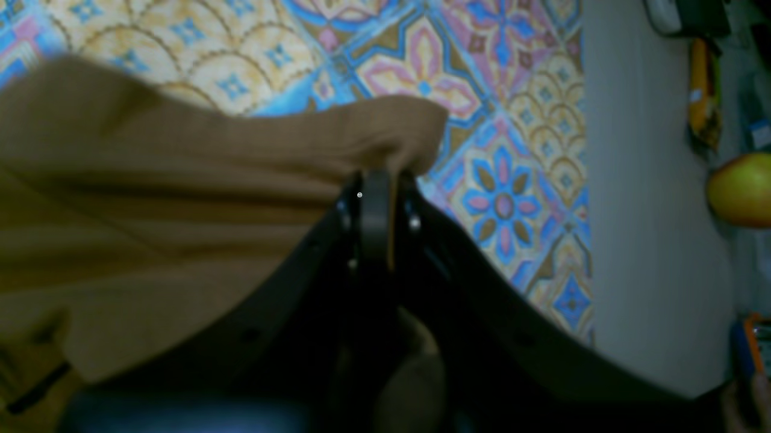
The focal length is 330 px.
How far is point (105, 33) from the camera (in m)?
0.139
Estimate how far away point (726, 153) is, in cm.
35.2
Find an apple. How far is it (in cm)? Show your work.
Position in the image: (739, 182)
Edges: (738, 157), (738, 225)
Size in the image = 225 - 157 = 68 px
Actual size: about 6.3 cm
Depth = focal length * actual size / size in the image = 330 * 6.3 / 68 = 30.6 cm
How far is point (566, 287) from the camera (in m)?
0.235
